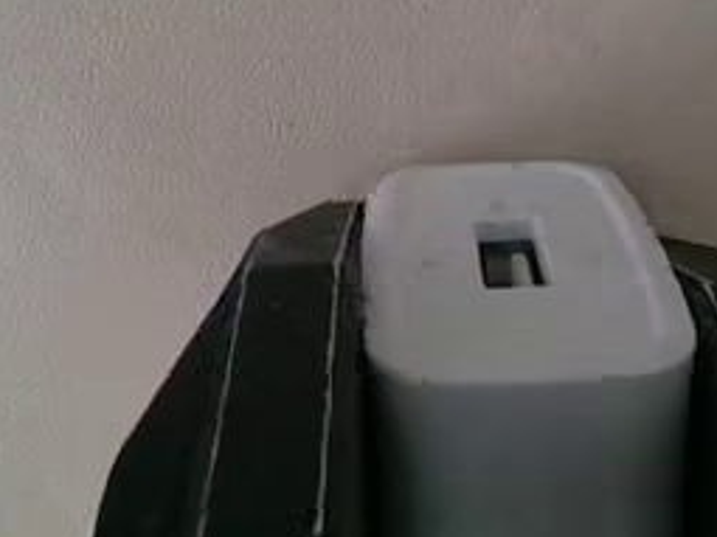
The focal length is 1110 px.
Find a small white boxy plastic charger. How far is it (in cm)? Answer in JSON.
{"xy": [530, 338], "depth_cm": 7.4}
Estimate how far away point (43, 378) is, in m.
0.12
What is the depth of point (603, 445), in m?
0.07
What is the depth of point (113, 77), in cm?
10.3
